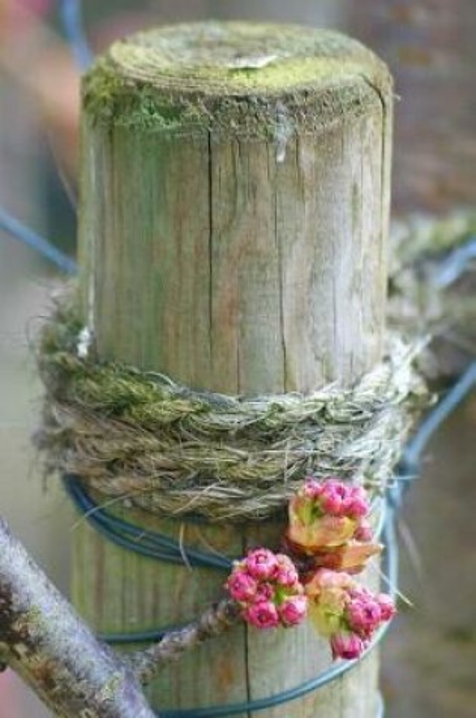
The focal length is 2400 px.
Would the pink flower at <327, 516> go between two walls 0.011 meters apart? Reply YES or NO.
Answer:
NO.
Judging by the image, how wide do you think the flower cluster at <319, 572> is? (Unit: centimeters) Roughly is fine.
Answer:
5 centimeters.
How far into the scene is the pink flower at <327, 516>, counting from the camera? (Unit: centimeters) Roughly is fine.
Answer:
65 centimeters.
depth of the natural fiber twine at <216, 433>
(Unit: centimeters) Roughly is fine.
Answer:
67 centimeters.
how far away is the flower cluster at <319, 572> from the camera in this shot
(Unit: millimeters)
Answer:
648 millimeters.
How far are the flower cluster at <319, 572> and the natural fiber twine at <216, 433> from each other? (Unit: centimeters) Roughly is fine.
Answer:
5 centimeters.
